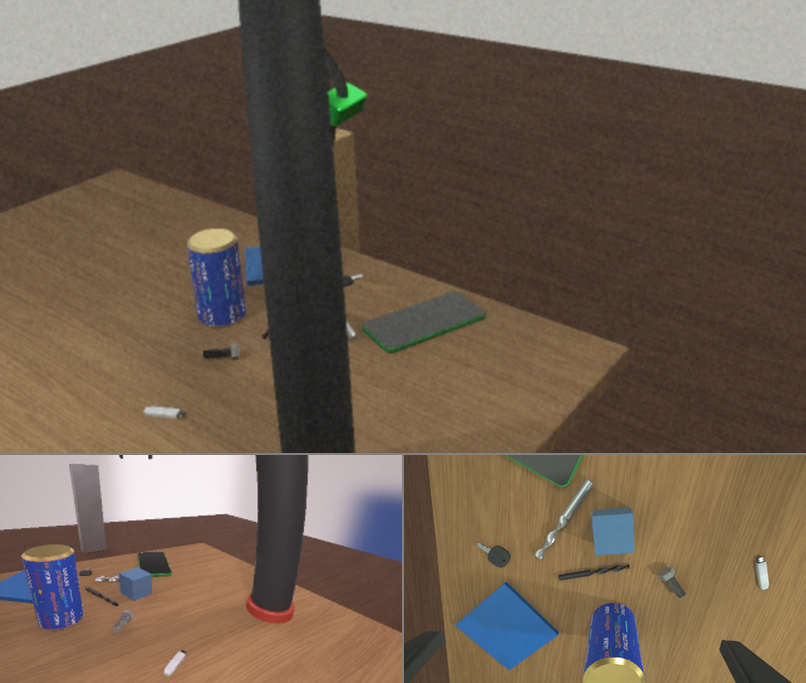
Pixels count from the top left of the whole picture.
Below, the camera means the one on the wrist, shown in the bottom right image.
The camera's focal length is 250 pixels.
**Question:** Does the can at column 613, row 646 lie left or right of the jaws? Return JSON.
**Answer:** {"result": "right"}

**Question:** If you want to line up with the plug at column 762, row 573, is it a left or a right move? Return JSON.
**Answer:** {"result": "right"}

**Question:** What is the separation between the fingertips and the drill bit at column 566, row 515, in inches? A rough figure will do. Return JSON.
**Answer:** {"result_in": 10}

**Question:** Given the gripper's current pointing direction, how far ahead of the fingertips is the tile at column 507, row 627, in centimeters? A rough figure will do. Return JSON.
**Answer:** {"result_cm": 23}

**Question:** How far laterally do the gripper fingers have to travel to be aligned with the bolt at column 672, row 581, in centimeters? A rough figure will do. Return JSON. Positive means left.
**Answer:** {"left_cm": -9}

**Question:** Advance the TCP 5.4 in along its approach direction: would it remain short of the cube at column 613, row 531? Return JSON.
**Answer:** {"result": true}

